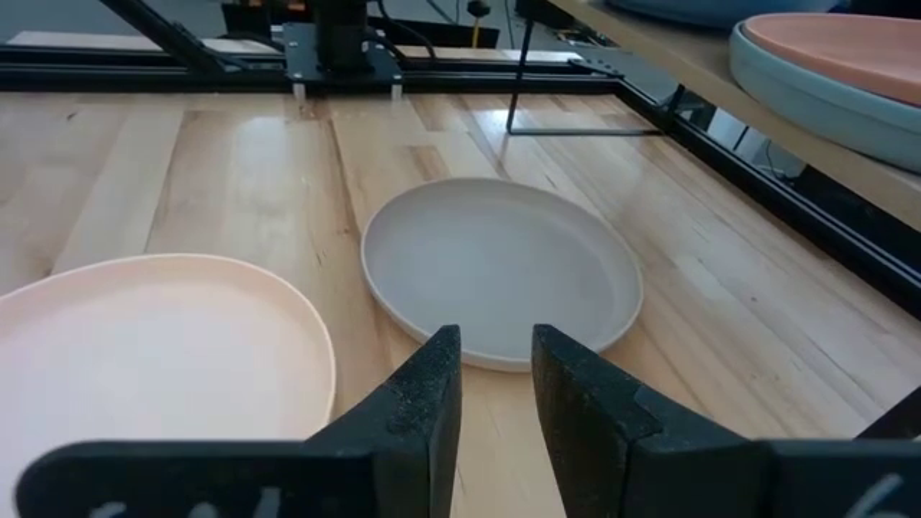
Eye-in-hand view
[INFO] the light blue plate at (865, 121) lateral offset relative to the gripper: 13.7 cm right
[INFO] the light blue plate at (865, 121) forward offset from the fingertips along the gripper's pointing direction: 8.0 cm
[INFO] TCP vertical move in camera frame for the light blue plate at (865, 121): up
